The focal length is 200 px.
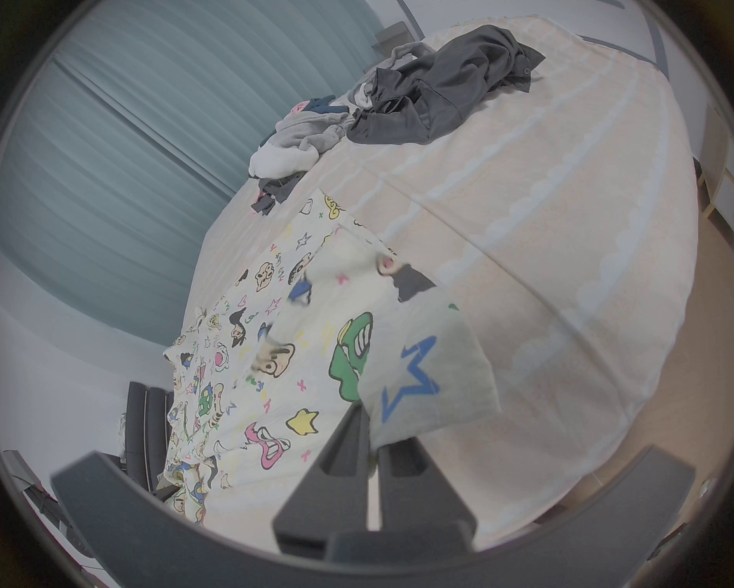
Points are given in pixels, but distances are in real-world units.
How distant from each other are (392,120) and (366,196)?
0.647 ft

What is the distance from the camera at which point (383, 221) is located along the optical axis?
7.68 inches

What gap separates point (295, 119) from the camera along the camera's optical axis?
369mm

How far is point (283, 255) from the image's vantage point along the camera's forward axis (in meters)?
0.272

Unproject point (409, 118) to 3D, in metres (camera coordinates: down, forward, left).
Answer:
(-0.276, 0.250, -0.067)

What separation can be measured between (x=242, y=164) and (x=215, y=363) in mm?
1396

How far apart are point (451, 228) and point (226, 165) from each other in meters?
1.530

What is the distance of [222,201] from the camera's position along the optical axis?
3.716 ft

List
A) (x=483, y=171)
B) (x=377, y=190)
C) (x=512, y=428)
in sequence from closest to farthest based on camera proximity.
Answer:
(x=512, y=428) < (x=483, y=171) < (x=377, y=190)

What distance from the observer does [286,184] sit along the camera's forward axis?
39.6 cm

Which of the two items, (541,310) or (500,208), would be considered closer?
(541,310)

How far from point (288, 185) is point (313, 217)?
207 millimetres

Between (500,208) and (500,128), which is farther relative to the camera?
(500,128)

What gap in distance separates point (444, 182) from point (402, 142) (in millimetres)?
134

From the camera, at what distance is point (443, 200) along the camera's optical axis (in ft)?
0.546

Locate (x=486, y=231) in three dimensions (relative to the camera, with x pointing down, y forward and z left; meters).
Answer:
(-0.046, 0.132, -0.088)

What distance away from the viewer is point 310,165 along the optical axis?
0.392 meters

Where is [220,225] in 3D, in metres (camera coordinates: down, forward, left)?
(-0.331, 0.810, 0.710)

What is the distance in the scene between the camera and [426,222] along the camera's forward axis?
0.166 meters

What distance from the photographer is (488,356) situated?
10.2 centimetres

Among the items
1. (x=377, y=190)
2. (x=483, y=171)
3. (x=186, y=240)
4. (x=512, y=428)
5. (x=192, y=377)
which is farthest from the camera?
(x=186, y=240)

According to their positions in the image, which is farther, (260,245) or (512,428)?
(260,245)

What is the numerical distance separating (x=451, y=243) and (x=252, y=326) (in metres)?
0.249
